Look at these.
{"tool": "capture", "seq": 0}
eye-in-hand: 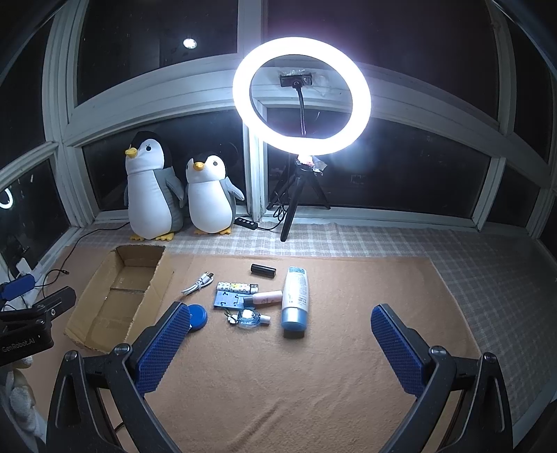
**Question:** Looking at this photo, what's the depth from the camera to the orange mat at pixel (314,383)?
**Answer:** The z-distance from the camera to the orange mat at pixel (314,383) is 10.4 in.

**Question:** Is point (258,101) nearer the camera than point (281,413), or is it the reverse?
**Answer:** Out of point (258,101) and point (281,413), closest to the camera is point (281,413).

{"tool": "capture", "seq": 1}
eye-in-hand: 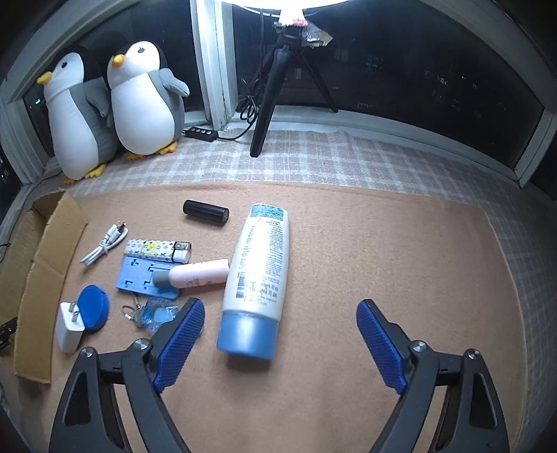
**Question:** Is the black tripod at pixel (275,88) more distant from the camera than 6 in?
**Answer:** yep

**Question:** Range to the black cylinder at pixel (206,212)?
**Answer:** The z-distance from the camera to the black cylinder at pixel (206,212) is 8.4 in.

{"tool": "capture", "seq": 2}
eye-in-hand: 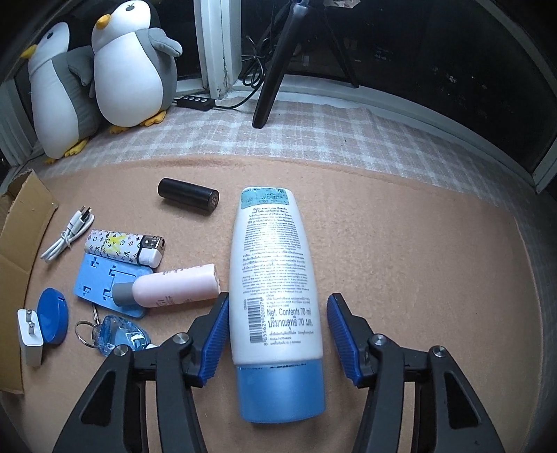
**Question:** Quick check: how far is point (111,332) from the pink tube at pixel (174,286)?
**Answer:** The distance separating point (111,332) and the pink tube at pixel (174,286) is roughly 2.4 in.

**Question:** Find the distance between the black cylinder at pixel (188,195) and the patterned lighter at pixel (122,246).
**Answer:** The estimated distance from the patterned lighter at pixel (122,246) to the black cylinder at pixel (188,195) is 2.5 in.

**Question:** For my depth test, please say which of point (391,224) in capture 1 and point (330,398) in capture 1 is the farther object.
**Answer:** Measured from the camera, the farther of point (391,224) in capture 1 and point (330,398) in capture 1 is point (391,224) in capture 1.

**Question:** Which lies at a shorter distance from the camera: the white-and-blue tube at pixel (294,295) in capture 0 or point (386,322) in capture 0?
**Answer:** Between the white-and-blue tube at pixel (294,295) in capture 0 and point (386,322) in capture 0, the one more in the foreground is point (386,322) in capture 0.

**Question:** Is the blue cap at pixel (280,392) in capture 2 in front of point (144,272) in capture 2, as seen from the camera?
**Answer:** yep

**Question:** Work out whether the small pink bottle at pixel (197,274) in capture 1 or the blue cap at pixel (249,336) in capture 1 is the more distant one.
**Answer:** Between the small pink bottle at pixel (197,274) in capture 1 and the blue cap at pixel (249,336) in capture 1, the more distant from the lens is the small pink bottle.

